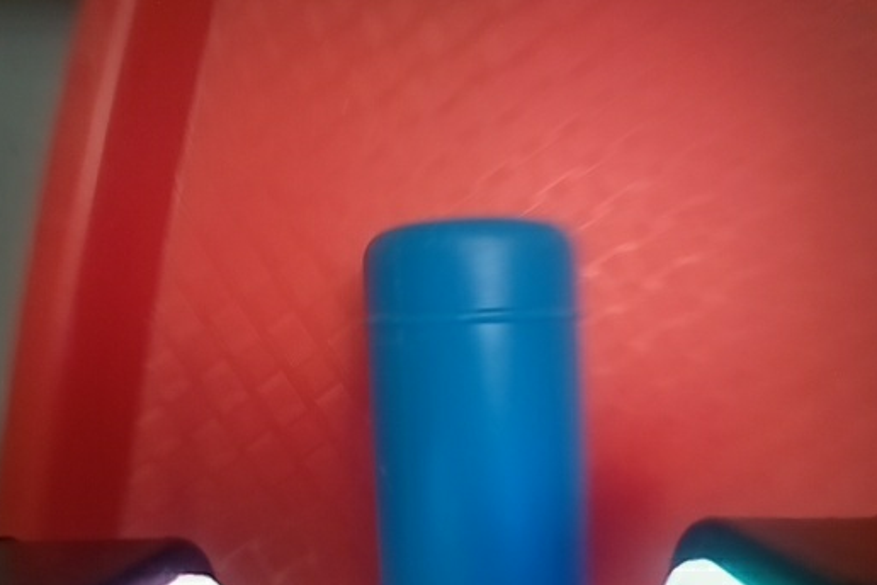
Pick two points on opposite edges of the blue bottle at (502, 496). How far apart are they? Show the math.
Physical span ≈ 3.5 cm
Opposite edges: (377, 501), (582, 493)
Span in the image = √((582 - 377)² + (501 - 493)²) = 205 px
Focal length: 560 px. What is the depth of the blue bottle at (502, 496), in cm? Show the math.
Distance = focal length × physical span / span in the image = 560 × 3.5 / 205 = 9.6 cm
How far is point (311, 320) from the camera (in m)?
0.113
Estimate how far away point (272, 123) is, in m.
0.111
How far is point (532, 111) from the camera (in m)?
0.110
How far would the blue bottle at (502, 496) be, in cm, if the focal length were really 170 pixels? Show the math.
Distance = focal length × physical span / span in the image = 170 × 3.5 / 205 = 2.9 cm
